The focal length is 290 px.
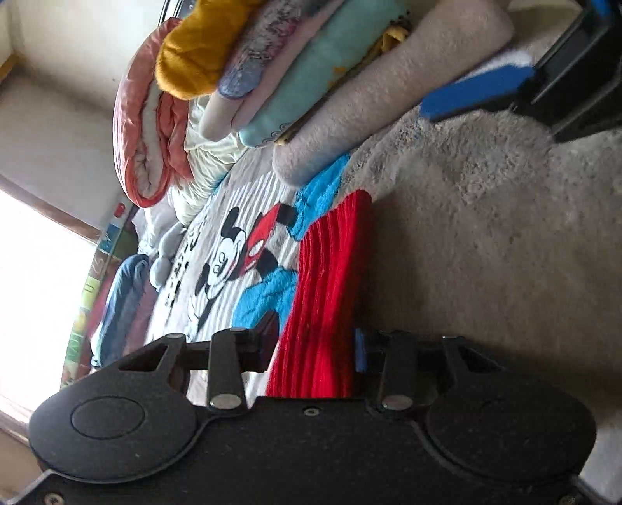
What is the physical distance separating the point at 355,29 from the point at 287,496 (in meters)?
0.221

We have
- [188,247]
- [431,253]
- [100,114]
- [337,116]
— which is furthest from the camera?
[100,114]

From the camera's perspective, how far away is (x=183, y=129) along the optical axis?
0.657m

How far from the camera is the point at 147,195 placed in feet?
2.403

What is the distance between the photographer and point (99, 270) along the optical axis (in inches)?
51.26

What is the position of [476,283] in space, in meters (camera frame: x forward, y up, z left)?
(0.095, -0.012, -0.060)

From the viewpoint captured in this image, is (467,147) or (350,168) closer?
(467,147)

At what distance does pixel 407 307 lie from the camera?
116mm

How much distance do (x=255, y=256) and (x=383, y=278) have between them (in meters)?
0.175

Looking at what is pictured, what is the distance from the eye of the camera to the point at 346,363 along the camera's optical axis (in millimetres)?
107

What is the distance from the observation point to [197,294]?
0.428 m

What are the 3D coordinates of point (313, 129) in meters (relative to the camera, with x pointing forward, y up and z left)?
(0.220, 0.097, -0.001)

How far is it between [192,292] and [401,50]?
0.454 m

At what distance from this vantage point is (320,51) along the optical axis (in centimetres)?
16.5

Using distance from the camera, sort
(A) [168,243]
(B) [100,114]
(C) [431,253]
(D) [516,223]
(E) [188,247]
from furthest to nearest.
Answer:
(B) [100,114], (A) [168,243], (E) [188,247], (C) [431,253], (D) [516,223]

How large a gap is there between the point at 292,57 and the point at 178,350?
0.635 feet

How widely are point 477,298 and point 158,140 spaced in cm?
84.0

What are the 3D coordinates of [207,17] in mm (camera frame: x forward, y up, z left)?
(143, 161, 73)

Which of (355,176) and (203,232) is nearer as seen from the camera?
(355,176)

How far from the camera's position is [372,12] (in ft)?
0.457

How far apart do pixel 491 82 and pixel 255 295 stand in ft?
0.728

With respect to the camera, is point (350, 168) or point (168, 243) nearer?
point (350, 168)

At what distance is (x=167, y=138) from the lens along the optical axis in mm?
694
